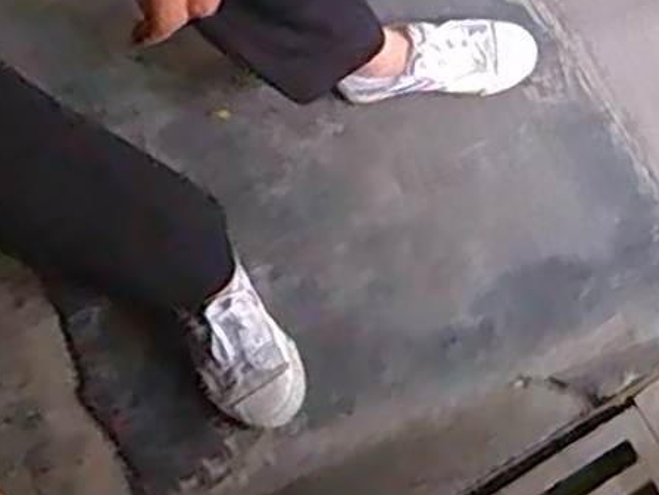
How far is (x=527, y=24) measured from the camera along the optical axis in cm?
109.7

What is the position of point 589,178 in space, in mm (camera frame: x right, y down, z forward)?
(280, -75, 1019)

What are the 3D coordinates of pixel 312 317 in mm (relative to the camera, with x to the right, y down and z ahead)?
(-12, 74, 1090)

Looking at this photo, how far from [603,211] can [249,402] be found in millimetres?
417

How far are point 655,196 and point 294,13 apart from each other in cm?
41.5

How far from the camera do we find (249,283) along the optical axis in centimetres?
107.5

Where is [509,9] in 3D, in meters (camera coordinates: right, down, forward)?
(0.209, -0.283, 1.113)

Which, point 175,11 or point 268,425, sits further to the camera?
point 268,425

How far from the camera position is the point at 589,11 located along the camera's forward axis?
1.088 m

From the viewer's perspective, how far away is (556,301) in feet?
3.264

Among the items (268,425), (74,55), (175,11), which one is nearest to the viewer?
(175,11)

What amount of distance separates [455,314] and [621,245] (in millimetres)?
193

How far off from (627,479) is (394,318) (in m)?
0.303

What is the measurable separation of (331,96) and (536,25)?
257 mm

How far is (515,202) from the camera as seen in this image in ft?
3.437

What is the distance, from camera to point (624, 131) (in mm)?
1021

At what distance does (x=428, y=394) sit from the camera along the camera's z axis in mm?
1013

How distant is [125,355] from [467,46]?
49.4cm

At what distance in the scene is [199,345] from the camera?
105.7cm

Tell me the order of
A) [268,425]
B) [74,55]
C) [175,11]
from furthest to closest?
[74,55]
[268,425]
[175,11]

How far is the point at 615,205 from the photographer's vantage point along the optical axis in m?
0.999
